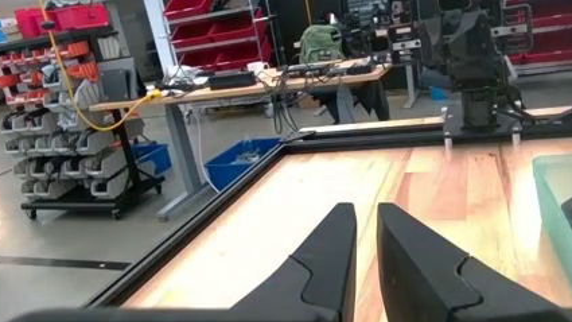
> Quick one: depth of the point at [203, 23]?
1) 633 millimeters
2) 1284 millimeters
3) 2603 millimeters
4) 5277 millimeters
4
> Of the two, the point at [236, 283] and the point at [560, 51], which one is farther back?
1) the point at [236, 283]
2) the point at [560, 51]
2
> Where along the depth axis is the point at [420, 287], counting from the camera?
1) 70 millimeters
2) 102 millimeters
1
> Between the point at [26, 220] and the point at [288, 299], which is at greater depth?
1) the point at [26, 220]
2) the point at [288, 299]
1
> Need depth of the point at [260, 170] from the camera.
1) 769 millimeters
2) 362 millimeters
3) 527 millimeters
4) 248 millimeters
1
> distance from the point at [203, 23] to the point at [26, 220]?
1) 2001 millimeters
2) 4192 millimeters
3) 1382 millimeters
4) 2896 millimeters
4
